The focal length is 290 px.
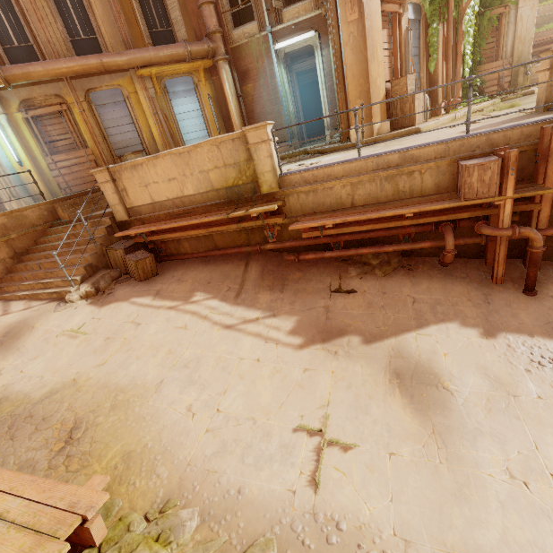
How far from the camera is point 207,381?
4893 millimetres

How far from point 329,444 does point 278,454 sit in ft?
2.25

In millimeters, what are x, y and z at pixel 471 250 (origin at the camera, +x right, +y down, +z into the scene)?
(4348, -577, 6358)

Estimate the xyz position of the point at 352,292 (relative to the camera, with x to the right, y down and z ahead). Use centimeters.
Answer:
(170, 36, 637)

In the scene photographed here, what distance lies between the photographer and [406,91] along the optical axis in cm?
934

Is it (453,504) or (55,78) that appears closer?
(453,504)

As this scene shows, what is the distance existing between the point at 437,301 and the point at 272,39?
1210 centimetres

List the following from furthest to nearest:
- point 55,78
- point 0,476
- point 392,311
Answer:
point 55,78 > point 392,311 > point 0,476

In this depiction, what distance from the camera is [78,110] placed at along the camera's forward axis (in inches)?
442

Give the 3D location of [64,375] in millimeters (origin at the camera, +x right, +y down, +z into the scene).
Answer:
(-3929, 1843, 5325)

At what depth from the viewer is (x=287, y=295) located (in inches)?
264

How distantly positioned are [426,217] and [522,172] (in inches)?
71.4

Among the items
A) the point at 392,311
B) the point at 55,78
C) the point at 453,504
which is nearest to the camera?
the point at 453,504

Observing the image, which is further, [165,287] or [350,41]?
[350,41]

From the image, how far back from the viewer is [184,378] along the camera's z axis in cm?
497

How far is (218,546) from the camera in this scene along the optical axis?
288 cm

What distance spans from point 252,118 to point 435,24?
792 cm

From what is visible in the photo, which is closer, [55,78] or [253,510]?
[253,510]

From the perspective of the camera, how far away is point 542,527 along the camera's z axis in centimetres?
285

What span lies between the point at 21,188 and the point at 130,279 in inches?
298

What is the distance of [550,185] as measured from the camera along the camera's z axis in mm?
5189

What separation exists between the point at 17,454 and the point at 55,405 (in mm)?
791

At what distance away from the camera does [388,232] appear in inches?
256
